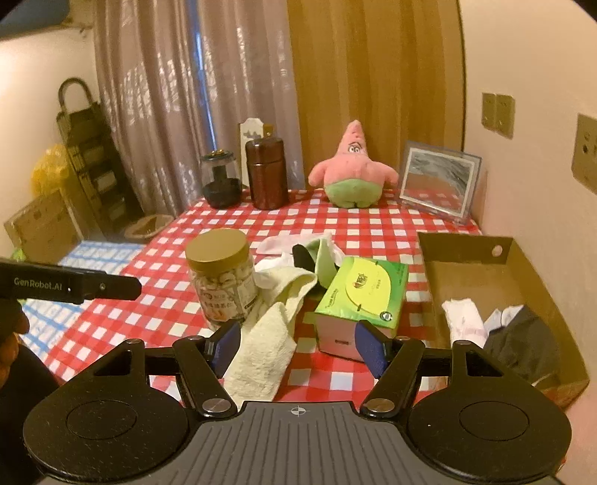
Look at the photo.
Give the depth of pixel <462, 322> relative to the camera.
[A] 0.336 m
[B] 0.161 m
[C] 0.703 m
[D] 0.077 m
[A]

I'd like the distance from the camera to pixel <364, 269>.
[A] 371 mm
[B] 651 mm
[A]

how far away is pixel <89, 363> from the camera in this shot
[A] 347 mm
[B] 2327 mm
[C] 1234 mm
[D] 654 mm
[A]

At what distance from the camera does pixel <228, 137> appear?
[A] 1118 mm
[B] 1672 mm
[B]

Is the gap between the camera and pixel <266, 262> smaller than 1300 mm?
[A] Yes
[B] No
[A]

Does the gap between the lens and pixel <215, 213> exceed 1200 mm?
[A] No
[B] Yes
[A]

